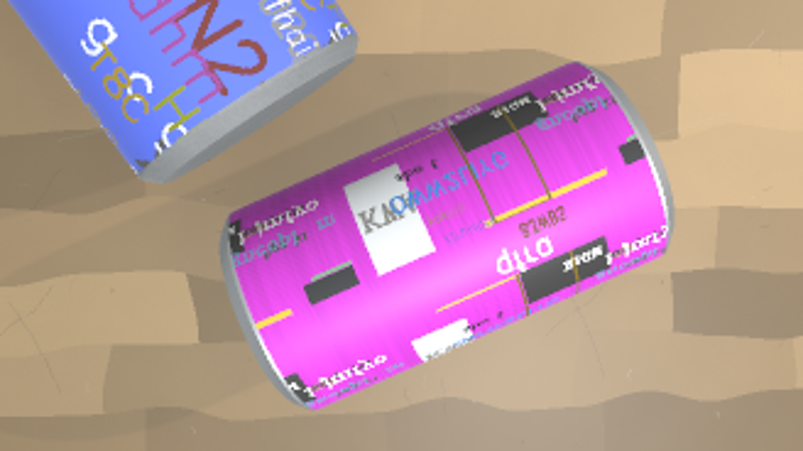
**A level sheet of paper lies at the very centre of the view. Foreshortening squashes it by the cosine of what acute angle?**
11 deg

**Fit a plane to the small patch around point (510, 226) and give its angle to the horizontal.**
4 deg

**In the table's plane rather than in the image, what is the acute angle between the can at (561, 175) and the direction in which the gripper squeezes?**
21 deg

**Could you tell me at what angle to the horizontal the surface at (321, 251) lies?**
29 deg

